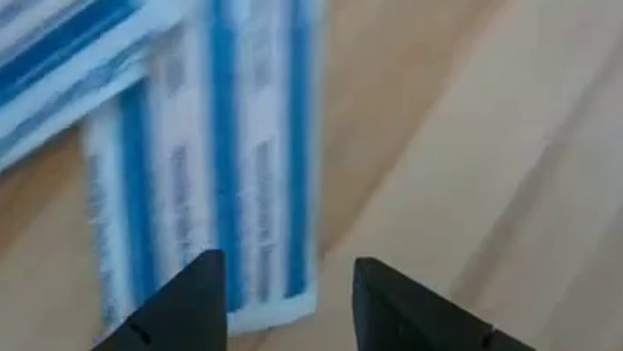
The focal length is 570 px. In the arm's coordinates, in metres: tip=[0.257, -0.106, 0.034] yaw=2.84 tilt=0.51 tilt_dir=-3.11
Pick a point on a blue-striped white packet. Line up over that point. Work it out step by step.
Blue-striped white packet: at (202, 139)
Going straight down, the gripper lands at: (238, 245)
Gap right in the image: about -0.009 m
Gap up in the image: about 0.025 m
Image right, in the arm's axes = (cos(yaw), sin(yaw)) = (cos(2.84), sin(2.84)) = (-0.955, 0.297)
Image up, in the arm's axes = (-sin(yaw), cos(yaw)) = (-0.297, -0.955)
Move = gap right * image right + gap up * image up = -0.009 * (-0.955, 0.297) + 0.025 * (-0.297, -0.955) = (0.001, -0.027) m
Target = tip + move = (0.257, -0.106) + (0.001, -0.027) = (0.258, -0.133) m
Length of the move = sqrt(0.001^2 + (-0.027)^2) = 0.027 m
Lined up before the move (within 0.02 m)? 0.027 >= 0.02, so no
